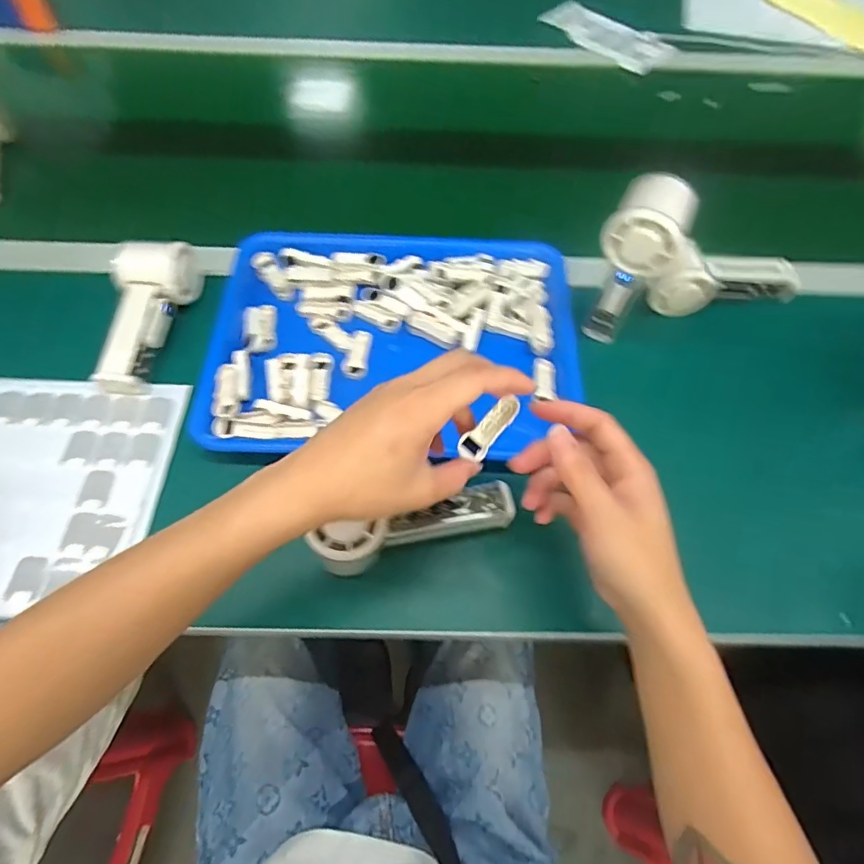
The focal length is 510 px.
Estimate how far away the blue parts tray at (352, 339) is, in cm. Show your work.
Edges: (205, 353), (579, 353)
Physical span ≈ 35.3 cm
Apparent span = 579 - 205 = 374 px
Distance = focal length · physical span / apparent span = 510 · 35.3 / 374 = 48.1 cm
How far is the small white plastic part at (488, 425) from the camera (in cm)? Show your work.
Edges: (513, 396), (464, 459)
Physical span ≈ 5.2 cm
Apparent span = √((513 - 464)² + (459 - 396)²) = 80 px
Distance = focal length · physical span / apparent span = 510 · 5.2 / 80 = 33.1 cm
